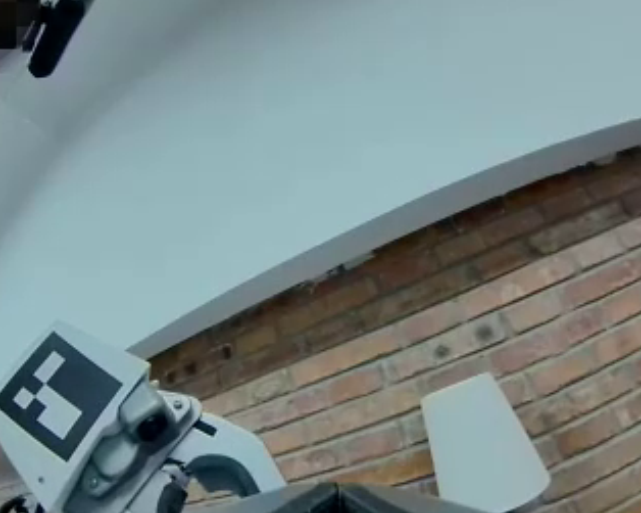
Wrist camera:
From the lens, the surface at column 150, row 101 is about 117 cm away.
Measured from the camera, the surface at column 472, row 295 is 54 cm away.
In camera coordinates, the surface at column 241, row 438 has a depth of 16 cm.
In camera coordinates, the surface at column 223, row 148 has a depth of 79 cm.
